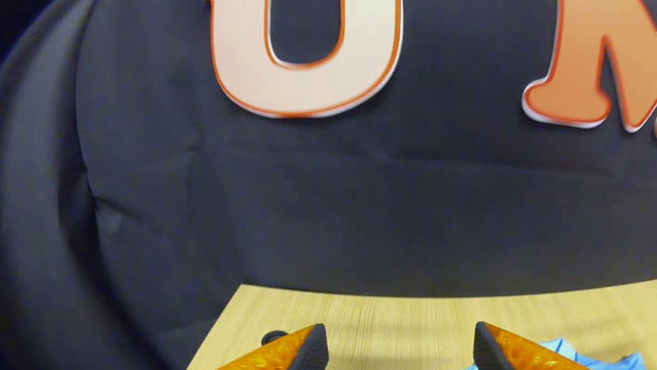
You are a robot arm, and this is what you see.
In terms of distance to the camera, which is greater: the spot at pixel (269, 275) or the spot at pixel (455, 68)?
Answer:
Looks like the spot at pixel (269, 275).
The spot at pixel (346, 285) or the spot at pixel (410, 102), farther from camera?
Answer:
Probably the spot at pixel (346, 285).
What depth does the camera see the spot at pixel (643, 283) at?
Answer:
I'd estimate 36 centimetres.
